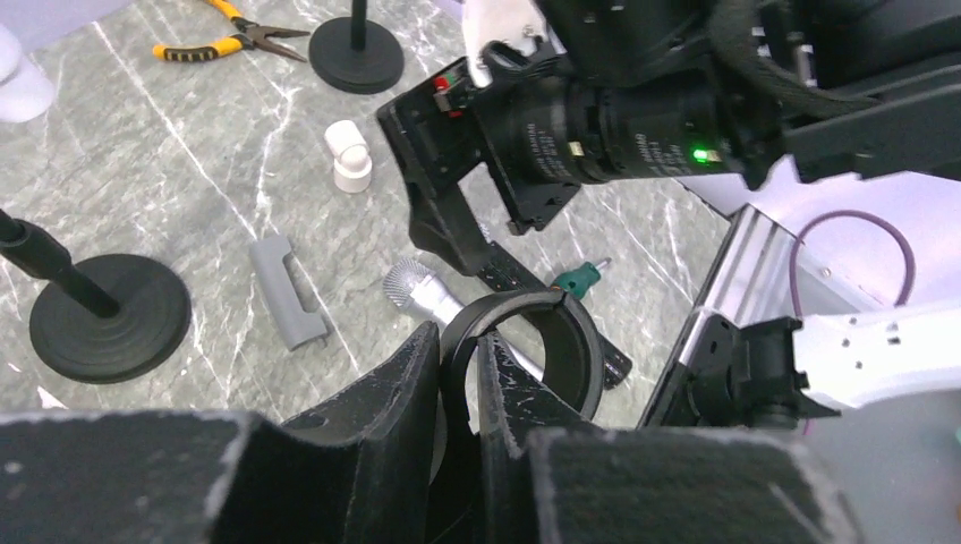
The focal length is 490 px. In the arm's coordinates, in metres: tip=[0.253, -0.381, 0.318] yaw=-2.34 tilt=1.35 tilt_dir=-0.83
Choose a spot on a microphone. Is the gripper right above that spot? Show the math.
Microphone: pixel (415, 289)
Going straight down, the gripper lands at: (459, 332)
Gap right in the picture: about 0.018 m, after correcting for the viewing angle (in raw pixels, the point is left of the landing spot)
Gap up in the picture: about 0.131 m
Picture right, in the arm's axes = (cos(yaw), sin(yaw)) = (cos(-2.34), sin(-2.34)) = (-0.696, -0.718)
Picture up, in the arm's axes = (-sin(yaw), cos(yaw)) = (0.718, -0.696)
Move = gap right * picture right + gap up * picture up = 0.018 * (-0.696, -0.718) + 0.131 * (0.718, -0.696) = (0.082, -0.104) m
Goal = tip + move = (0.253, -0.381) + (0.082, -0.104) = (0.335, -0.485) m
Distance to move = sqrt(0.082^2 + (-0.104)^2) = 0.132 m
Lined up (within 0.02 m)? 0.132 >= 0.02, so no
